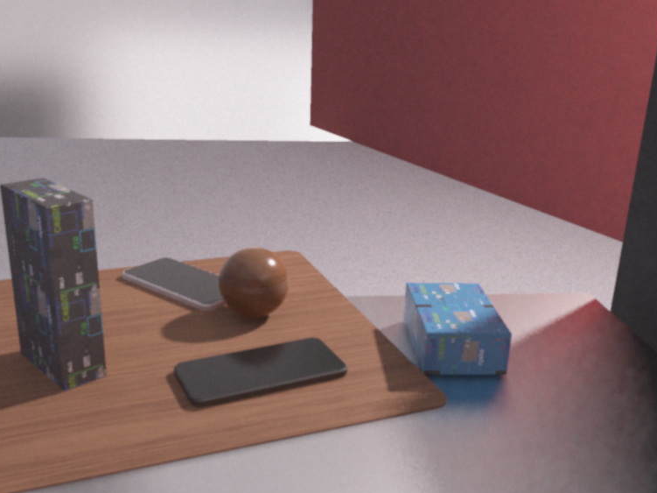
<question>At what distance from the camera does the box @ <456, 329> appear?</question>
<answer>25.4 in</answer>
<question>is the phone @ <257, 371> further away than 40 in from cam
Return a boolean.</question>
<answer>false</answer>
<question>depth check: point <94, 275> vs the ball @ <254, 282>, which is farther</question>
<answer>the ball @ <254, 282></answer>
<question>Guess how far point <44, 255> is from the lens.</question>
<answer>22.6 in</answer>
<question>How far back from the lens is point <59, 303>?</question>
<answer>22.8 in</answer>
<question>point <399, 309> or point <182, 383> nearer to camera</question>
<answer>point <182, 383></answer>
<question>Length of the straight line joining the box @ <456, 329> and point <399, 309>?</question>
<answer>5.9 in</answer>
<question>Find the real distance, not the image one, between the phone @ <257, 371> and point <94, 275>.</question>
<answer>6.3 in</answer>
